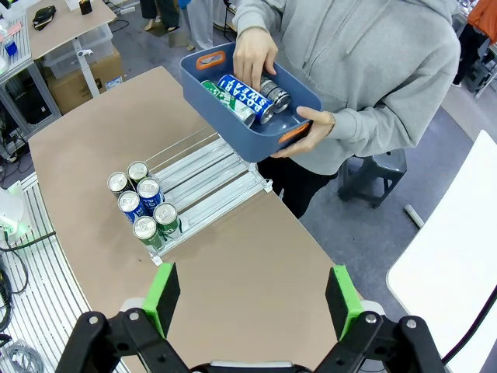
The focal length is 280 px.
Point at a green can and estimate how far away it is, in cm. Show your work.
Location: (166, 217)
Edge pixels: (157, 225), (178, 216)
Size in the image = sqrt((178 - 157)**2 + (225 - 216)**2) = 23 px
Physical size ~ 5.1 cm
Distance from the camera = focal length * physical size / size in the image = 280 * 5.1 / 23 = 62.1 cm
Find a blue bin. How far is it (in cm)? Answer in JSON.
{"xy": [258, 141], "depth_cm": 48.4}
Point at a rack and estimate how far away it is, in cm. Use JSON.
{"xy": [203, 176], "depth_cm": 78.2}
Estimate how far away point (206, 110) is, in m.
0.558
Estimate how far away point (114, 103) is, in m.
0.878
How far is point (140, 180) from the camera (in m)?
0.607
